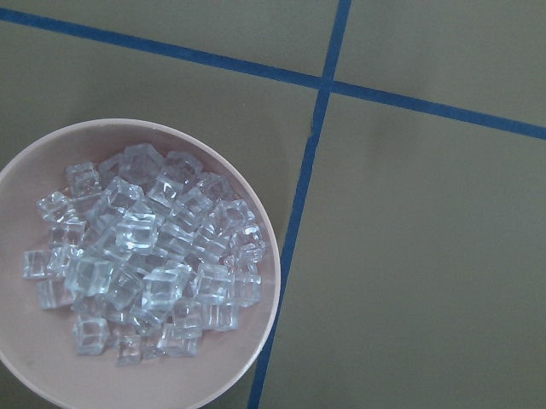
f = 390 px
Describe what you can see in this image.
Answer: A round, pale container sits at the left side of the view, holding a pile of clear, cube-like pieces. It rests on a flat, greyish-tan surface crossed by dark blue lines. The right side of the surface is empty.
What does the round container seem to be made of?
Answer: It seems to be made of smooth plastic.
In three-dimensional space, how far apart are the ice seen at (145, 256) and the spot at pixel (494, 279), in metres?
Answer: 0.300
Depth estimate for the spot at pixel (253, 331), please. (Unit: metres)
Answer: 0.279
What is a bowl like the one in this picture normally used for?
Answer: Holding food or small items
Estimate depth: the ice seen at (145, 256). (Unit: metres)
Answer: 0.288
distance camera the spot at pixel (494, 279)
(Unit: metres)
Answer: 0.353
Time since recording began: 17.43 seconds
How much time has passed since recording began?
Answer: 17.43 seconds have passed since recording began.
